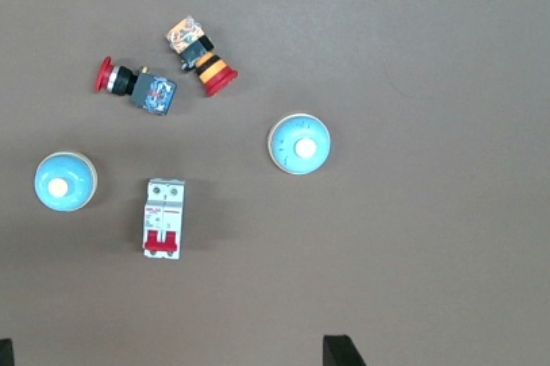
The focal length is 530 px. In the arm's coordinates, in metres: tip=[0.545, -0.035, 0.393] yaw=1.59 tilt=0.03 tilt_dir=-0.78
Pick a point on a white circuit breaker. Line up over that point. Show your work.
White circuit breaker: pixel (165, 195)
Going straight down, the gripper lands at: (196, 161)
Offset right in the image ~ -0.031 m
Offset up in the image ~ -0.027 m
Image right, in the arm's axes = (cos(yaw), sin(yaw)) = (cos(1.59), sin(1.59)) = (-0.019, 1.000)
Image up, in the arm's axes = (-sin(yaw), cos(yaw)) = (-1.000, -0.019)
Move = offset right * image right + offset up * image up = -0.031 * (-0.019, 1.000) + (-0.027) * (-1.000, -0.019) = (0.028, -0.030) m
New position = tip + move = (0.545, -0.035) + (0.028, -0.030) = (0.573, -0.065) m
Length of the move = sqrt(0.028**2 + (-0.030)**2) = 0.041 m
Lined up before moving (within 0.02 m)? 0.041 >= 0.02, so no
